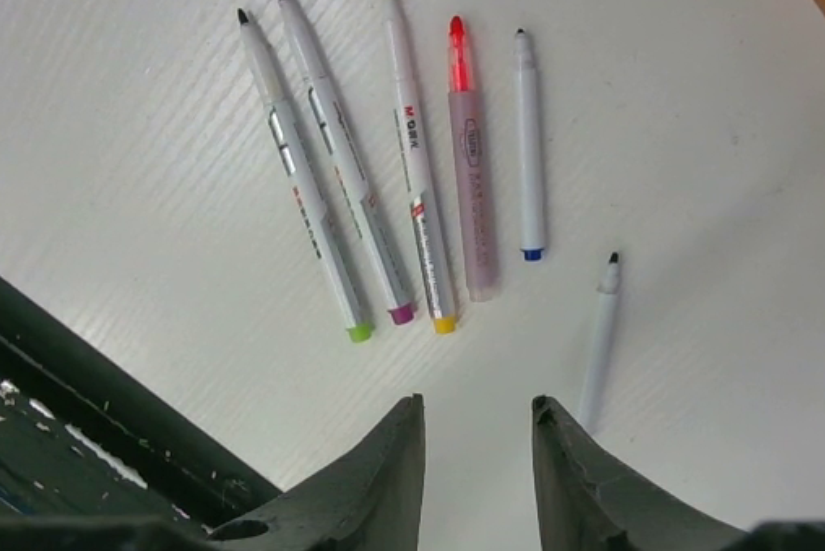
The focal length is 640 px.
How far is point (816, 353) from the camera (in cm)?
26.1
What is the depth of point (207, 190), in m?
0.26
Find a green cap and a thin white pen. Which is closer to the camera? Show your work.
Green cap: at (361, 332), depth ≈ 26.7 cm
Thin white pen: at (281, 121), depth ≈ 24.1 cm
Compare the depths: 24.1 < 26.7
Closer to the camera: thin white pen
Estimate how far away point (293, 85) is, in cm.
24.2
